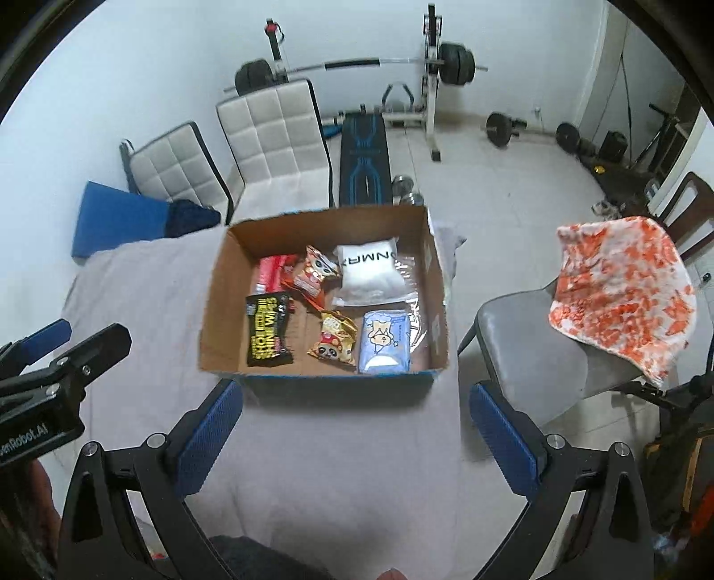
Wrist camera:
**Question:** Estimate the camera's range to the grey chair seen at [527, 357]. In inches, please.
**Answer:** It's about 25.9 in away.

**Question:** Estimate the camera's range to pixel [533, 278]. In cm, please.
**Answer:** Close to 121.8 cm.

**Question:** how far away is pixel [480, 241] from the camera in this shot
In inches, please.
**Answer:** 52.7 in.

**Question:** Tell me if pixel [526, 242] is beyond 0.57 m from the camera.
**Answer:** Yes.

